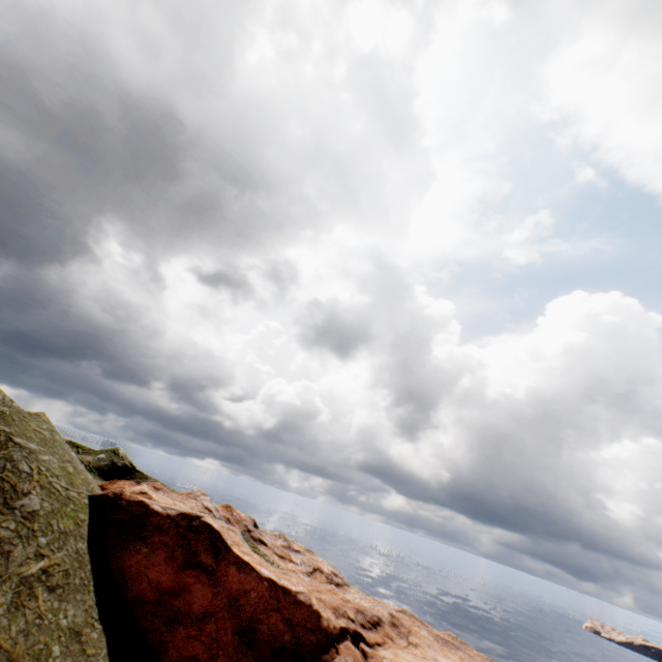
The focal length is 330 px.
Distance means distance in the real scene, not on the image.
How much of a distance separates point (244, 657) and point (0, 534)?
60.2ft

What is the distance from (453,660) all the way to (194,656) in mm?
29943

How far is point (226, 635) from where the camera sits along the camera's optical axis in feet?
79.1

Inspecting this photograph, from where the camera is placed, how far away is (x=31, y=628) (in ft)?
58.7

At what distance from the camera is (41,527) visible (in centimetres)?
2206

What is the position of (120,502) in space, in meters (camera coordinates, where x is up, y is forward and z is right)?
(-14.46, 27.95, -17.78)

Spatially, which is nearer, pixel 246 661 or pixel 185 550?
pixel 246 661

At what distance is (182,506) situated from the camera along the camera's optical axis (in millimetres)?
35062

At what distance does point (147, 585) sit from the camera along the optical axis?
25.0m

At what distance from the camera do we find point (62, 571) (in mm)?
21344

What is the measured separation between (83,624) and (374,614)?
29.3m

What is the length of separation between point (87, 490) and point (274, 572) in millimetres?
17846

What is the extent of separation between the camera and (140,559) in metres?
25.8

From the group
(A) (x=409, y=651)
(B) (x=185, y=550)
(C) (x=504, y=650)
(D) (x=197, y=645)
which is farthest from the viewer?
(C) (x=504, y=650)

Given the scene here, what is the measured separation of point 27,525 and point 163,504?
33.2 ft

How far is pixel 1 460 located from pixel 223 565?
707 inches

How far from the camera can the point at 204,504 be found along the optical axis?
38562 millimetres

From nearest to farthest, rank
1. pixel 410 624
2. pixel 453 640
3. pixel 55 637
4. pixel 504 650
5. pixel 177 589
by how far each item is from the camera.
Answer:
pixel 55 637 < pixel 177 589 < pixel 410 624 < pixel 453 640 < pixel 504 650

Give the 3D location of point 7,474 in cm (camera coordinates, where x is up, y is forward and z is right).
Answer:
(-988, 2283, -2229)

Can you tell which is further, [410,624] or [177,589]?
[410,624]

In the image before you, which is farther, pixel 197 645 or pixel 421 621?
pixel 421 621

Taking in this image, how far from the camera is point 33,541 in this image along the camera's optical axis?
21.1 m

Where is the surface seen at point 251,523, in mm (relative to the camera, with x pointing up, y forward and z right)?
(-26664, 45750, -10937)
